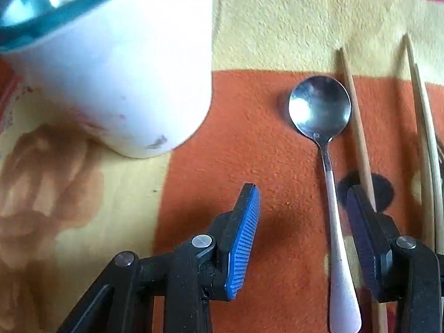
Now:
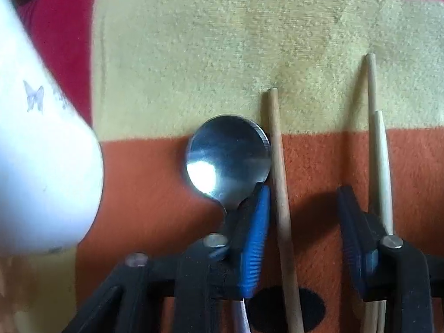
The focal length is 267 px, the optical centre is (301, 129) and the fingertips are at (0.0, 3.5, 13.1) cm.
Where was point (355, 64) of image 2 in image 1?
[398, 39]
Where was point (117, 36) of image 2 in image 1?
out of view
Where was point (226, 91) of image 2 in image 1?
[316, 45]
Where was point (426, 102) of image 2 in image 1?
out of view
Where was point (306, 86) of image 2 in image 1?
[369, 48]
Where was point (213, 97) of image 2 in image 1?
[307, 48]
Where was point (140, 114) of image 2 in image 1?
[250, 53]
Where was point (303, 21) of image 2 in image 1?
[367, 8]
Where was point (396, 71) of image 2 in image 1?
[424, 47]
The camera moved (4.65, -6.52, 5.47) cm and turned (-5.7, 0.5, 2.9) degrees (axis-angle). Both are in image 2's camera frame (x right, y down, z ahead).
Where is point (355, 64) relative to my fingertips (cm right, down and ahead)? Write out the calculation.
Same point in image 1: (398, 39)
Lens distortion: too large to triangulate
Depth ≈ 14.6 cm
Right of the camera ≈ 3.1 cm
Down from the camera ≈ -3.7 cm
From the fingertips = (right, down, depth) - fingertips = (3.1, -3.7, 14.6) - (0.0, 3.5, 13.1) = (3.1, -7.2, 1.5) cm
Is that point where the fingertips would close? no
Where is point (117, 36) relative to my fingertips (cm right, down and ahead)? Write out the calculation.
Same point in image 1: out of view, so can't triangulate
Depth ≈ 12.0 cm
Right of the camera ≈ -10.6 cm
Down from the camera ≈ -5.4 cm
From the fingertips = (right, down, depth) - fingertips = (-10.6, -5.4, 12.0) - (0.0, 3.5, 13.1) = (-10.6, -8.9, -1.1) cm
Is that point where the fingertips would close? no
